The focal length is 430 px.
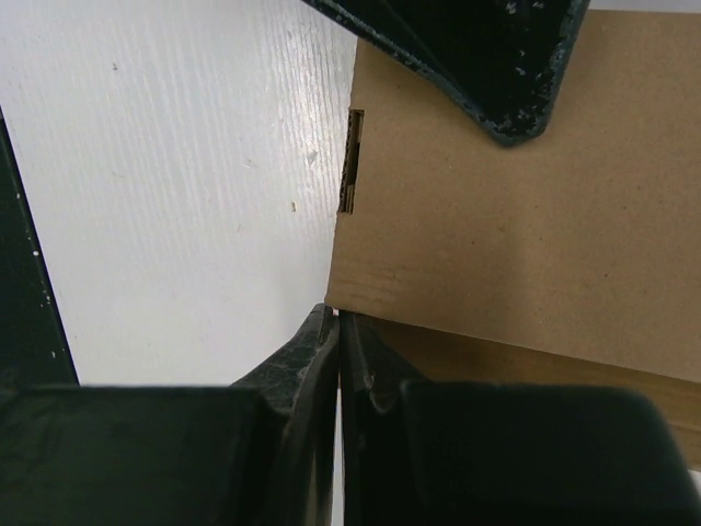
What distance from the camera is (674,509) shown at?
0.028m

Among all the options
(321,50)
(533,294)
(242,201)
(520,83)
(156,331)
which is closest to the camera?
(520,83)

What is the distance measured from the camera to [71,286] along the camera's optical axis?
22.5 cm

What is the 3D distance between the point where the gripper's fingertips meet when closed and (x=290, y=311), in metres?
0.055

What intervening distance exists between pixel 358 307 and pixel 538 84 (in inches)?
2.99

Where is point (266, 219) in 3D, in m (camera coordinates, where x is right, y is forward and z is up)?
(-0.036, 0.192, 0.018)

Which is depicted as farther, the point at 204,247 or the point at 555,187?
the point at 204,247

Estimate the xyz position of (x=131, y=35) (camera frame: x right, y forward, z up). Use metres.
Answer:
(-0.095, 0.188, 0.099)

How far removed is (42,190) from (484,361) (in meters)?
0.225

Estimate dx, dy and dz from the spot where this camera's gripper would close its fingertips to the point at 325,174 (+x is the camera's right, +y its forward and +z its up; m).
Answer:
(-0.007, 0.032, 0.054)

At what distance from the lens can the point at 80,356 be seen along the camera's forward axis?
0.234 m

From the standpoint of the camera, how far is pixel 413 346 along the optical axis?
0.137 meters

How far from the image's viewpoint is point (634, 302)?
4.50 inches

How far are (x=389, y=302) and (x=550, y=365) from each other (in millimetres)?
52

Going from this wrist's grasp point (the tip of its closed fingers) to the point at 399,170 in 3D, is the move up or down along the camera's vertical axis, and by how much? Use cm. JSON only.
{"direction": "up", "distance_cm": 4.4}

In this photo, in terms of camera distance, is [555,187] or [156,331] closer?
[555,187]

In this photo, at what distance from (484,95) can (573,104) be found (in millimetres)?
27

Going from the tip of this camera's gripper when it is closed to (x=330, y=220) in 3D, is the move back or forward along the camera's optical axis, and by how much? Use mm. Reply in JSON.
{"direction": "forward", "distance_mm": 36}

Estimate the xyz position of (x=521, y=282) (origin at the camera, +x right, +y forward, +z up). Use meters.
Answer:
(0.049, 0.120, -0.006)

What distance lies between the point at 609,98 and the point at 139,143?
187 millimetres

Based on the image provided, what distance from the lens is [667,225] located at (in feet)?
0.359

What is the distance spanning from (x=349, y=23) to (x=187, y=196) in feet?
0.440

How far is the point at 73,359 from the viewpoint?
0.772ft

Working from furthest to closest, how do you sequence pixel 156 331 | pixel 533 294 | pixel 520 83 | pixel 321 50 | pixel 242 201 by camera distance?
pixel 156 331 → pixel 242 201 → pixel 321 50 → pixel 533 294 → pixel 520 83

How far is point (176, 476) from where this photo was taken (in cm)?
2.9

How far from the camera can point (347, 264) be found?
0.130m

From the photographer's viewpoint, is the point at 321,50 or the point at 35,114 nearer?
the point at 321,50
